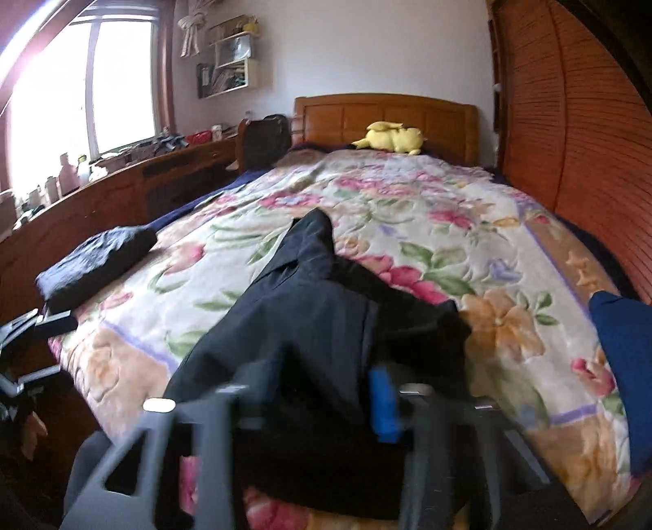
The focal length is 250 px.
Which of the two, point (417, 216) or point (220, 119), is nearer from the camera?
point (417, 216)

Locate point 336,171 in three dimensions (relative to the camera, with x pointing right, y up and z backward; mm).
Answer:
(67, 547, -1210)

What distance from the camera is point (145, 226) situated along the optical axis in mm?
517

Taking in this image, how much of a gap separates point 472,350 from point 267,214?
60.3 centimetres

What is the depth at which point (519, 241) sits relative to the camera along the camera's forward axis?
486 mm

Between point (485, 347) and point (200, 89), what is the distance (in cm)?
250.4

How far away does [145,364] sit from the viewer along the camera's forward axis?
0.241 meters

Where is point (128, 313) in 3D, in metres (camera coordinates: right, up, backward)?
(-0.329, -0.061, -0.326)

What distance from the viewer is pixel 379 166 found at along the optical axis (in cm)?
126.5

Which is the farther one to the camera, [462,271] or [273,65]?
[273,65]

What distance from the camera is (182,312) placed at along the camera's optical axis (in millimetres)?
345

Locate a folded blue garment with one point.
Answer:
[624, 367]

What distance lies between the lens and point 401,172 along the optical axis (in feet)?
3.830

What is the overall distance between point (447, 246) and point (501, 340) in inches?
10.76

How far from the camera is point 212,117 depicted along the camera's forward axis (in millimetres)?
1823

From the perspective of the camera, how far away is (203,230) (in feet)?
2.013

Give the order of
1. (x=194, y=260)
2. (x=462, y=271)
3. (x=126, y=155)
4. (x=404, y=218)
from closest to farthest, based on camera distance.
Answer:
(x=462, y=271) → (x=194, y=260) → (x=404, y=218) → (x=126, y=155)

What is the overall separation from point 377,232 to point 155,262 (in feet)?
1.687
